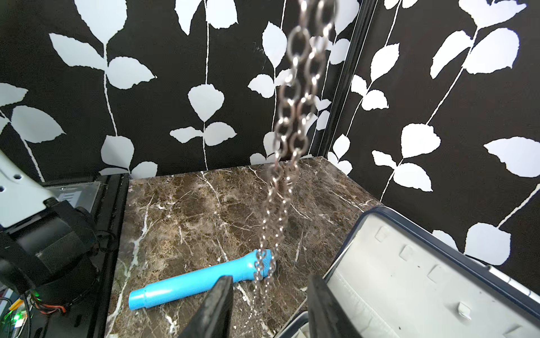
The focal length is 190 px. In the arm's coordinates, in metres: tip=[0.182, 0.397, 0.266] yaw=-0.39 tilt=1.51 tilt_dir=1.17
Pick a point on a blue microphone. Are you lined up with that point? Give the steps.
Blue microphone: at (199, 280)
Where the gripper would land if lowered straight down: below the picture
Error right in the picture ≈ -0.083 m
Error up in the picture ≈ 0.127 m
Picture right, in the arm's axes = (cos(yaw), sin(yaw)) = (cos(-0.39), sin(-0.39)) = (0.925, -0.380)
Picture up, in the arm's axes = (-sin(yaw), cos(yaw)) = (0.380, 0.925)
Move = error right × picture right + error up × picture up = -0.083 × (0.925, -0.380) + 0.127 × (0.380, 0.925) = (-0.029, 0.149) m
Target = tip + move = (0.182, 0.397) + (-0.029, 0.149) = (0.153, 0.546) m
Length of the move = √((-0.029)² + 0.149²) = 0.152 m
Lined up (within 0.02 m)? 0.152 ≥ 0.02, so no
